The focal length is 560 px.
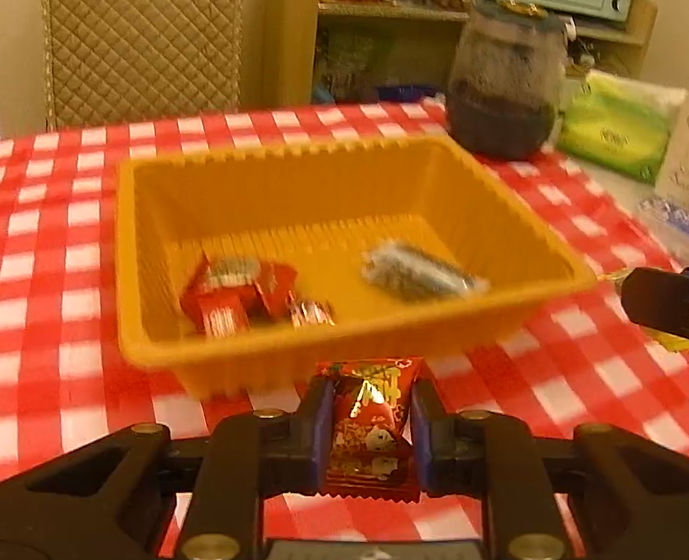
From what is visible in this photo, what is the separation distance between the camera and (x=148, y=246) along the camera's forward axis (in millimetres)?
349

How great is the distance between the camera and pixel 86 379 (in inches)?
12.02

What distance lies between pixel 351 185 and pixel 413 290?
0.12m

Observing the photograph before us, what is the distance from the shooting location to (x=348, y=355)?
0.31 meters

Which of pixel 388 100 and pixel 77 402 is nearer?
pixel 77 402

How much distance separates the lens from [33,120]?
49.12 inches

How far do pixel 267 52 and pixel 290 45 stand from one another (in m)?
0.21

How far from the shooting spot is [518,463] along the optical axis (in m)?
0.08

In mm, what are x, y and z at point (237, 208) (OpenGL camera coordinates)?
(-84, 56, -426)

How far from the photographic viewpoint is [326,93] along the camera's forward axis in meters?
1.18

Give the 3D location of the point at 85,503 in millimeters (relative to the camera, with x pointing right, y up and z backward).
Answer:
(-37, -32, -68)

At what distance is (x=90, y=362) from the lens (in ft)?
1.03

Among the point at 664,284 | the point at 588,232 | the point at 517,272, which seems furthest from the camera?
the point at 588,232

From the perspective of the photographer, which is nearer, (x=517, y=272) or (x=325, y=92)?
(x=517, y=272)

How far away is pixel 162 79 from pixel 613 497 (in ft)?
3.90

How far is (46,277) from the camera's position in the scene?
0.37 metres

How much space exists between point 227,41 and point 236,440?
3.784 ft

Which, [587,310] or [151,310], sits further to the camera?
[587,310]

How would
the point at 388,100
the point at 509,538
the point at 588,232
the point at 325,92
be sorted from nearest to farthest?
the point at 509,538
the point at 588,232
the point at 325,92
the point at 388,100

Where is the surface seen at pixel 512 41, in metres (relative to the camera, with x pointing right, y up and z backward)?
(0.170, 0.244, -0.513)

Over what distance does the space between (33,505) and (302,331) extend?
200 mm

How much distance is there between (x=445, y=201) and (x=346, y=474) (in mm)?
350

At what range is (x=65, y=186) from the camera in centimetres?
46.8
